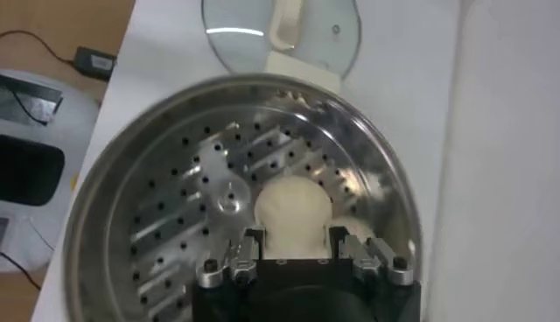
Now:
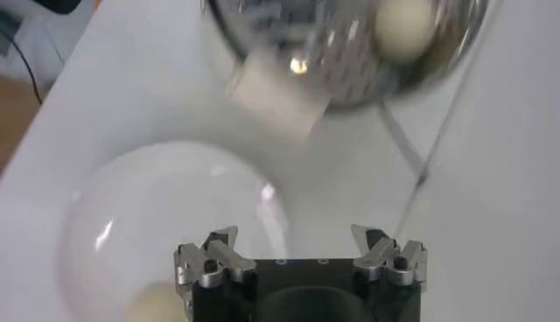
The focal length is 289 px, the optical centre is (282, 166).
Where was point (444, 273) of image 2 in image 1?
out of view
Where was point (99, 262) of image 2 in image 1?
out of view
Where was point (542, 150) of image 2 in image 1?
[545, 311]
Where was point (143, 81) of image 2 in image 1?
out of view
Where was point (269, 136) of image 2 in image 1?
out of view
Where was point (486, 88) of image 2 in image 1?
[463, 211]
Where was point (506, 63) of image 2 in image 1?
[475, 181]
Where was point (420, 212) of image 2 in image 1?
out of view
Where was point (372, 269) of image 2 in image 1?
on the gripper
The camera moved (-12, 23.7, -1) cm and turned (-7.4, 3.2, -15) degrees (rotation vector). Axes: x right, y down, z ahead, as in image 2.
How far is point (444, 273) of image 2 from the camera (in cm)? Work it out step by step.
Match in image 1: out of view, so can't triangulate
Estimated depth ~ 44.7 cm
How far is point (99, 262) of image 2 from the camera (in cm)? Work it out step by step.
Match in image 1: out of view, so can't triangulate
Estimated depth ~ 39.5 cm
